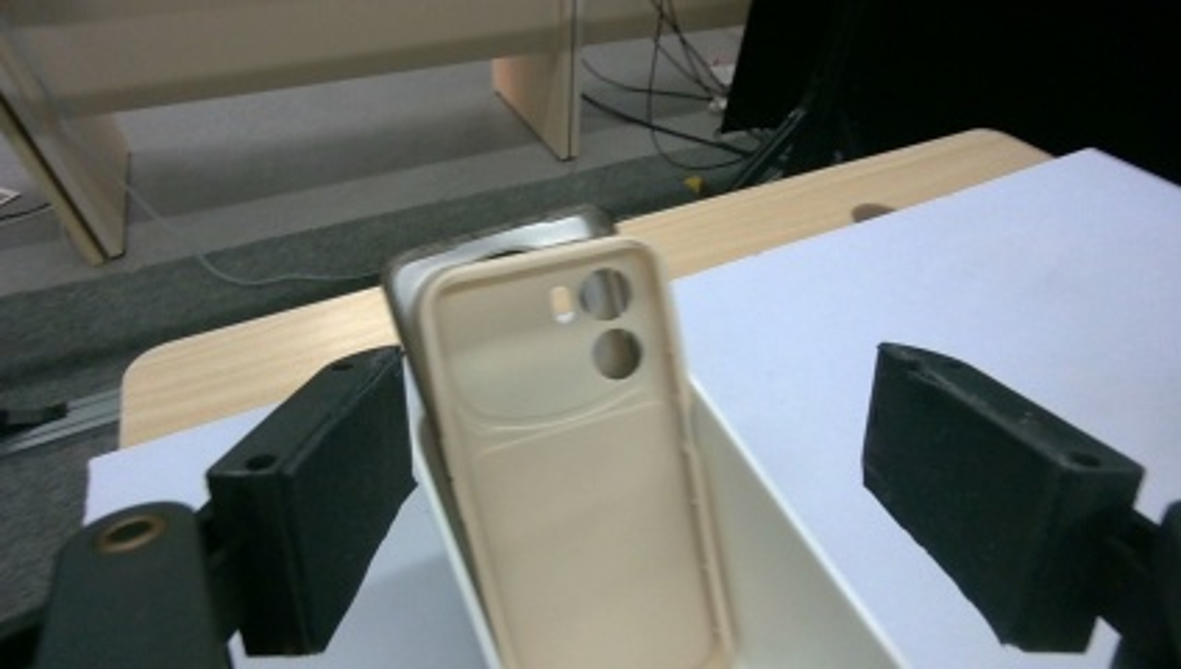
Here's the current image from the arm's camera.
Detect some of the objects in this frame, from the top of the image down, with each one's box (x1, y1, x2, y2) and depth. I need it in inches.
beige phone case: [415, 237, 730, 669], 8.0 in
white box: [407, 385, 902, 669], 7.4 in

